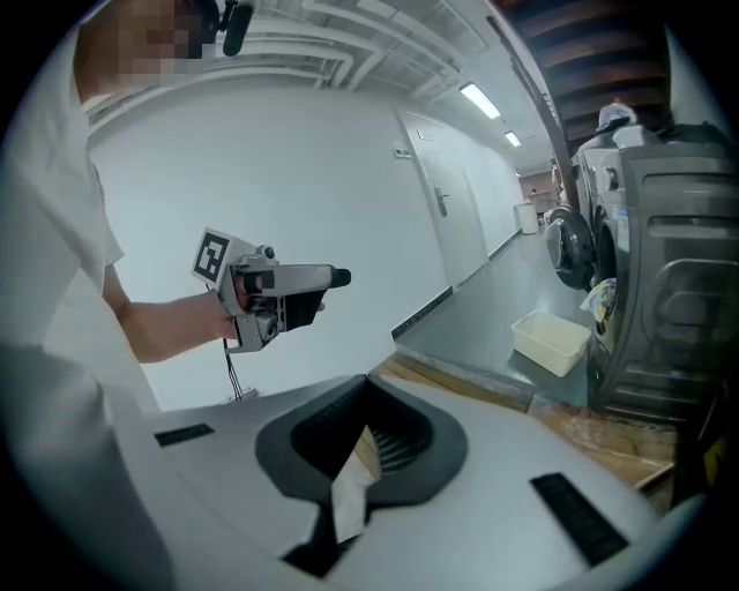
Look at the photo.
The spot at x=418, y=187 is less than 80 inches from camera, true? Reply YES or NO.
YES.
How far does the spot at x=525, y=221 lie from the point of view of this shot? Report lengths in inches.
Around 132.6 inches.
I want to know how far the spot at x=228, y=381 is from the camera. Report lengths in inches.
Around 29.4 inches.
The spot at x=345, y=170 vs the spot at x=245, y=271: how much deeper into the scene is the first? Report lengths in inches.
Around 36.5 inches.
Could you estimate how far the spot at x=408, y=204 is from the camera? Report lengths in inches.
Around 56.3 inches.
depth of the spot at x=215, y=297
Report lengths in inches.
Around 7.3 inches.
